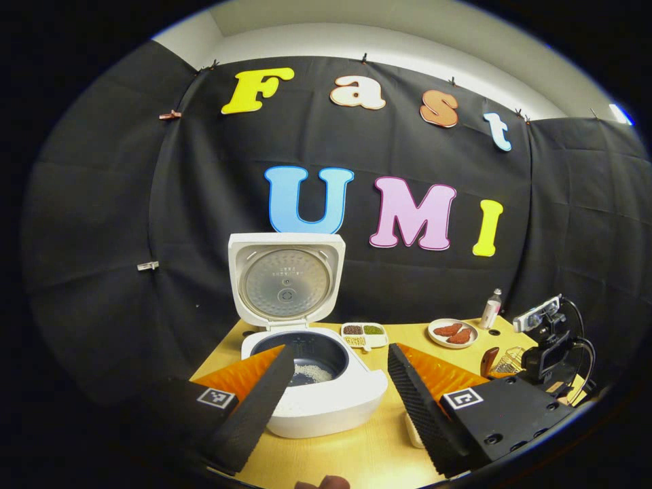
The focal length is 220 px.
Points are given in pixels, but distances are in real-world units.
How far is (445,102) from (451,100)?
0.174ft

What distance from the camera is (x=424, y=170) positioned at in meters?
0.75

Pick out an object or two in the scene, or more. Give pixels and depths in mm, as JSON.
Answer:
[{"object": "rice cooker", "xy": [310, 379], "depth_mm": 416}]

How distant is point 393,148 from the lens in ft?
2.42

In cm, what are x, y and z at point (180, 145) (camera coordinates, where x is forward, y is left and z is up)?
(67.7, 62.0, 47.9)

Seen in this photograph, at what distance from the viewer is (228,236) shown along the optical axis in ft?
2.50

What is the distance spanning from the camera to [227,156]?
0.71 metres

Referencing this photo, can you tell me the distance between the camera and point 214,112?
66.5 cm

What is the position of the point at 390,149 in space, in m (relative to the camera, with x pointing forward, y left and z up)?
(0.737, -0.244, 0.416)

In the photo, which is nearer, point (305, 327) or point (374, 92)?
point (305, 327)

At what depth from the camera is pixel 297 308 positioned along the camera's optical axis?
1.587 feet

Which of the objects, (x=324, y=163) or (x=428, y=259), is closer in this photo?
(x=324, y=163)

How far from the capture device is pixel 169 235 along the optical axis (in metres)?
0.73

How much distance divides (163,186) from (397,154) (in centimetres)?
96.3

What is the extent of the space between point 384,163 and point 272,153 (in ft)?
1.37

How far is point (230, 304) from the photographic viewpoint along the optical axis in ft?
2.62

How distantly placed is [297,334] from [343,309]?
38.4 centimetres

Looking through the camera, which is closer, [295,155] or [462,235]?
[295,155]
